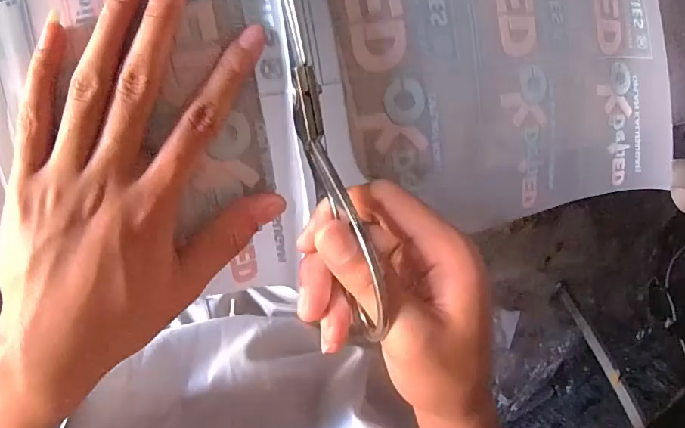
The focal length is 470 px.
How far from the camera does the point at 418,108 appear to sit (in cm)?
25.2

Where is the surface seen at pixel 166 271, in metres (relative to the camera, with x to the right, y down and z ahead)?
(-0.081, 0.027, 0.204)

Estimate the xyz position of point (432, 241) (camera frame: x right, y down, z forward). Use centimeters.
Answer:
(4.3, 1.2, 21.6)

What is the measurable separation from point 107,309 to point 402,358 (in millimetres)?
135

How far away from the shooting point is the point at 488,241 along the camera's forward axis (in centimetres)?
127.0

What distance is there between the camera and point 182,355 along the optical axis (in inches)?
14.11

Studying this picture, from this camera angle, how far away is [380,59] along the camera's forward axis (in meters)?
0.235

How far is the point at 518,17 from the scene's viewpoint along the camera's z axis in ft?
0.843

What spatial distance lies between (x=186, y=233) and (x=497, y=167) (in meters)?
0.190

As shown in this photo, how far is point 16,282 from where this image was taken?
0.578 ft

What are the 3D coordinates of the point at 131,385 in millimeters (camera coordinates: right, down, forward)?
(-159, 135, 320)

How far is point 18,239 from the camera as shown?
17.4 centimetres

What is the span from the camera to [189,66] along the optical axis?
203 millimetres

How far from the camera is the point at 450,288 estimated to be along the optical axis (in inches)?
8.33

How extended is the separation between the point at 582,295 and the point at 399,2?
1626 mm
